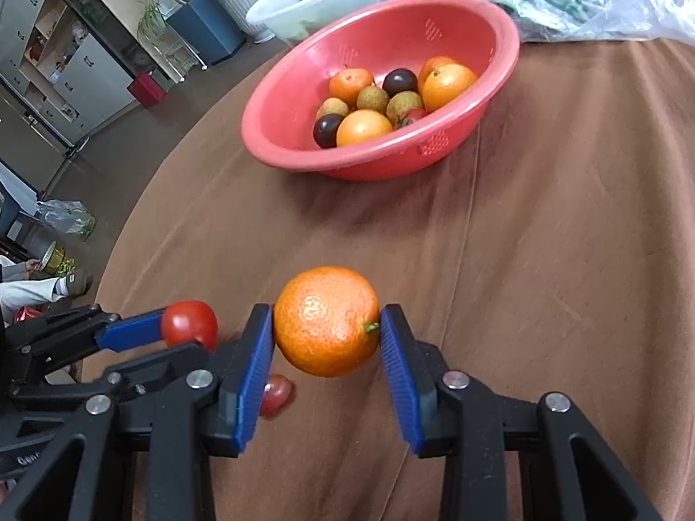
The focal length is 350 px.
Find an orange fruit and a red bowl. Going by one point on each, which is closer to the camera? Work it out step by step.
Orange fruit: pixel (326, 312), depth ≈ 10.8 cm
Red bowl: pixel (399, 33), depth ≈ 25.9 cm
Depths: 10.8 < 25.9
Answer: orange fruit
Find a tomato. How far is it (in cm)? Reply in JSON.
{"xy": [186, 319], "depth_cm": 16.7}
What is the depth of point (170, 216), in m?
0.33
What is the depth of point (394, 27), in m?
0.26
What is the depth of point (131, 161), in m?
2.09
